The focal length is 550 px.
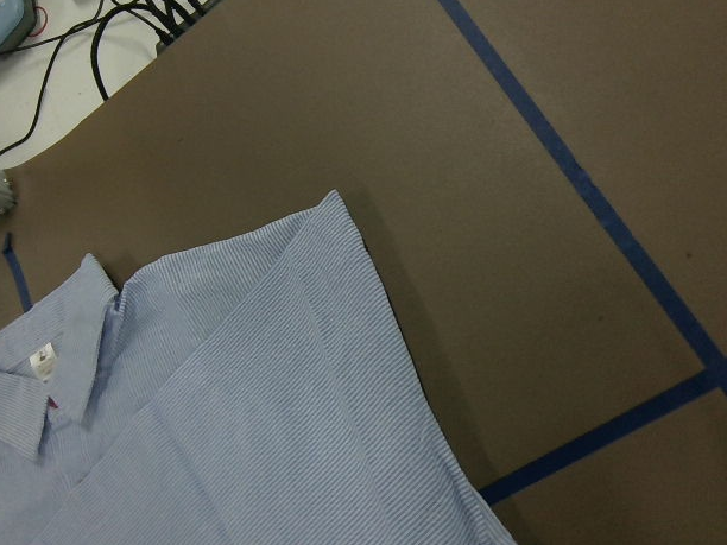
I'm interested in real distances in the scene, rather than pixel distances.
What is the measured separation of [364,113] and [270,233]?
0.341 feet

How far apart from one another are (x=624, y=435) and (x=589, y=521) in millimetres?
48

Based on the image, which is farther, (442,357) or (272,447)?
(272,447)

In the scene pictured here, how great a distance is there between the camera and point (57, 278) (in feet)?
1.465

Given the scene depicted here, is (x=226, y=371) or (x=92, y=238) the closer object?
(x=226, y=371)

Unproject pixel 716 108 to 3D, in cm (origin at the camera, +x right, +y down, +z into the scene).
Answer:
(19.1, -8.9, 29.4)

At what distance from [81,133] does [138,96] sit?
6.3 cm

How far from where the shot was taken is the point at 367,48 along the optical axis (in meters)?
0.378

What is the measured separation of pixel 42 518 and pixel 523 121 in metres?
0.441

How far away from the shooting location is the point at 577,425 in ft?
0.959

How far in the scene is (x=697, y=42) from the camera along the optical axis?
303mm

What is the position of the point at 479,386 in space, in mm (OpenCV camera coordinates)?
(66, 65, 314)

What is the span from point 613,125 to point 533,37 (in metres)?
0.076

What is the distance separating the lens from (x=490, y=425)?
30.8cm

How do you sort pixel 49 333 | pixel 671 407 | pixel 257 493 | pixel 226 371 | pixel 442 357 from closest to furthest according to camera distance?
1. pixel 671 407
2. pixel 442 357
3. pixel 257 493
4. pixel 226 371
5. pixel 49 333

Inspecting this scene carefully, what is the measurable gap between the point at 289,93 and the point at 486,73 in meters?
0.140

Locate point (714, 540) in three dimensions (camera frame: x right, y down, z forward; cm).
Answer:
(16.9, 13.0, 26.2)

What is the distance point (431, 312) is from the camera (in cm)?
33.1

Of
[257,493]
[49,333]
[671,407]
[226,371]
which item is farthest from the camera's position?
[49,333]

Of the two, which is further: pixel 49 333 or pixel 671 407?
pixel 49 333

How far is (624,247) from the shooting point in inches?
11.78

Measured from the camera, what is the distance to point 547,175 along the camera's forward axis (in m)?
0.321

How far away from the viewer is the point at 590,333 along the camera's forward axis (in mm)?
298
